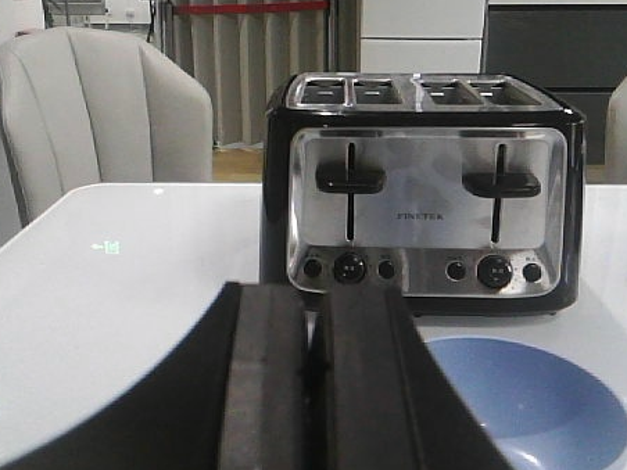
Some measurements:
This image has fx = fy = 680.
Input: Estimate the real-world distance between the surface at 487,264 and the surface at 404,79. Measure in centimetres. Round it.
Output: roughly 23 centimetres
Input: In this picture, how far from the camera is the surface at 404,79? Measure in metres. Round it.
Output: 0.68 metres or so.
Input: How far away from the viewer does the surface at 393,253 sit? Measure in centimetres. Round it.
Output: I'd say 55 centimetres.
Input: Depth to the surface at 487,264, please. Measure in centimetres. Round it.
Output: Close to 55 centimetres.
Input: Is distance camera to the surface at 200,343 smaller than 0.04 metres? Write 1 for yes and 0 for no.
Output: 0
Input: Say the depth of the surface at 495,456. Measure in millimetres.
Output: That's 77 millimetres.
